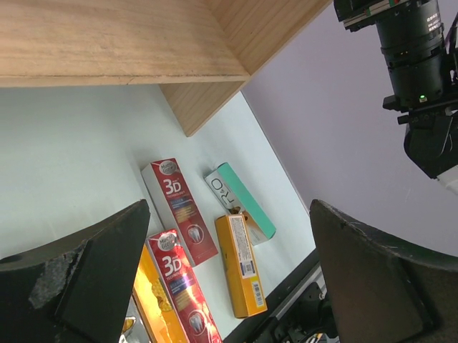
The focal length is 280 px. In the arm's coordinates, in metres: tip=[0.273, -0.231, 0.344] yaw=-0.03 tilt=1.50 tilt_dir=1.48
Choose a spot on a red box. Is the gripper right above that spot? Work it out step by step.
Red box: pixel (189, 304)
Going straight down, the gripper lands at: (73, 300)
Offset right in the picture ≈ 0.156 m
Offset up in the picture ≈ 0.007 m
Picture right, in the arm's axes = (cos(yaw), sin(yaw)) = (cos(-0.03), sin(-0.03)) = (1.000, -0.030)
Picture up, in the arm's axes = (-sin(yaw), cos(yaw)) = (0.030, 1.000)
Move = offset right * picture right + offset up * picture up = 0.156 * (1.000, -0.030) + 0.007 * (0.030, 1.000) = (0.156, 0.002) m
Target = tip + move = (0.273, -0.231) + (0.156, 0.002) = (0.429, -0.229) m
Distance to move = sqrt(0.156^2 + 0.002^2) = 0.156 m
Lined up (within 0.02 m)? 0.156 >= 0.02, so no
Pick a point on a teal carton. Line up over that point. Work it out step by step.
Teal carton: pixel (230, 189)
Going straight down, the gripper lands at: (73, 300)
Offset right in the picture ≈ 0.225 m
Offset up in the picture ≈ 0.232 m
Picture right, in the arm's axes = (cos(yaw), sin(yaw)) = (cos(-0.03), sin(-0.03)) = (1.000, -0.030)
Picture up, in the arm's axes = (-sin(yaw), cos(yaw)) = (0.030, 1.000)
Move = offset right * picture right + offset up * picture up = 0.225 * (1.000, -0.030) + 0.232 * (0.030, 1.000) = (0.232, 0.225) m
Target = tip + move = (0.273, -0.231) + (0.232, 0.225) = (0.505, -0.006) m
Distance to move = sqrt(0.232^2 + 0.225^2) = 0.323 m
Already lined up (within 0.02 m)? 0.323 >= 0.02, so no
